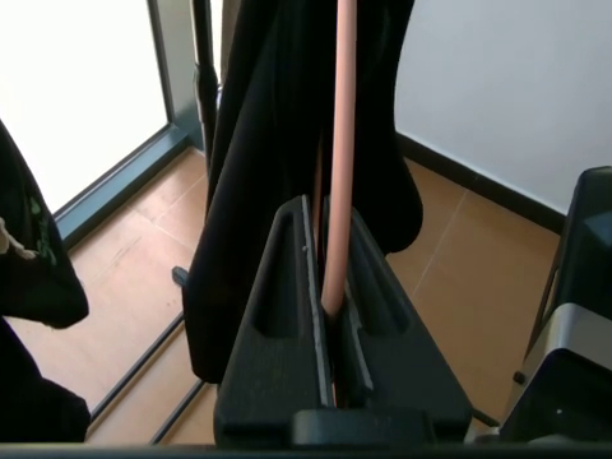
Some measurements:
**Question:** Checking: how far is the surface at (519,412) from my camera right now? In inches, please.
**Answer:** 14 in

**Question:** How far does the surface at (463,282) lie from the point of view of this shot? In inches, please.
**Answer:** 53 in

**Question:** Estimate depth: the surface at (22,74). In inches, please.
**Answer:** 41 in

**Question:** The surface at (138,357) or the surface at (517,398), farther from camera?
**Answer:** the surface at (138,357)

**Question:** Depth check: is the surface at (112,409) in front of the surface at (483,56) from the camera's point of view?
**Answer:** yep

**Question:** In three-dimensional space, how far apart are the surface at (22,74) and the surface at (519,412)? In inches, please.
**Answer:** 50 in

